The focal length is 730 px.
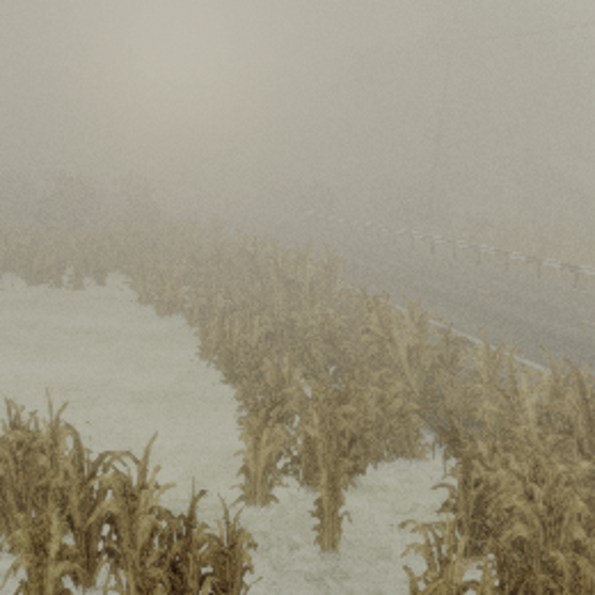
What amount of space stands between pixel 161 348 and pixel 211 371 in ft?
11.9

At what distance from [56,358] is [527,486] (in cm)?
1436

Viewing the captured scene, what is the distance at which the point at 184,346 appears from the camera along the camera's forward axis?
20.8 meters

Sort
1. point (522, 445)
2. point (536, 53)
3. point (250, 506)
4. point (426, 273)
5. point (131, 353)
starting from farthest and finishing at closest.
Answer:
1. point (536, 53)
2. point (426, 273)
3. point (131, 353)
4. point (250, 506)
5. point (522, 445)

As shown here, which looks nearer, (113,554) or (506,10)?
(113,554)

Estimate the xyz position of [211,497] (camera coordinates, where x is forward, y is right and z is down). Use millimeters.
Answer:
(11431, -1351, 2975)

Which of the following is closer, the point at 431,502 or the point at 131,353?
the point at 431,502

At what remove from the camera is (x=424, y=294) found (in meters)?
23.9

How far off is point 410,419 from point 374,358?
152 inches

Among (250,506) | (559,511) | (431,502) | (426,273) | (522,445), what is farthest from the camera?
(426,273)

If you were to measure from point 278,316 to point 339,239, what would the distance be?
22.4 m

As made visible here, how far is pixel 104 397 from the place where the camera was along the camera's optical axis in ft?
53.6

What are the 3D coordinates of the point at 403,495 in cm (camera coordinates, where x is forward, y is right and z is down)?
(1181, 157, 296)

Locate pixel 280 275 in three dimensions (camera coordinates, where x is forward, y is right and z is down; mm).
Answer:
(20689, -551, -700)

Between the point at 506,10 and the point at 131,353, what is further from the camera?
the point at 506,10

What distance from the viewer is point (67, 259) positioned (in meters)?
29.2

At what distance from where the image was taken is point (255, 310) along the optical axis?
17.0m
